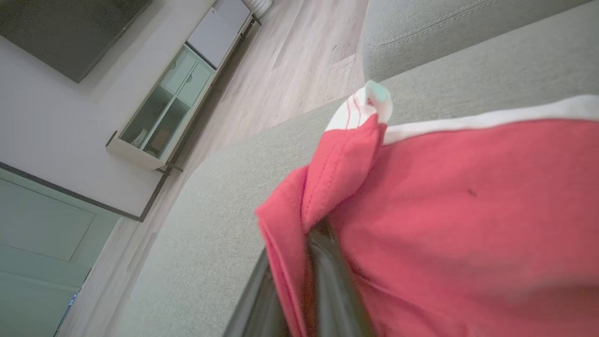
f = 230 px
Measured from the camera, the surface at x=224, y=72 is 2.53 m away.
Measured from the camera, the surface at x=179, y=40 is 2.10 m away.
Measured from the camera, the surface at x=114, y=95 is 1.73 m away.
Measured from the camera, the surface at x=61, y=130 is 1.51 m away.
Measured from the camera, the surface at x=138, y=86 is 1.85 m away.
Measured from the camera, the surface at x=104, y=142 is 1.68 m away.
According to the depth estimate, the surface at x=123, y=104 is 1.77 m from the camera.
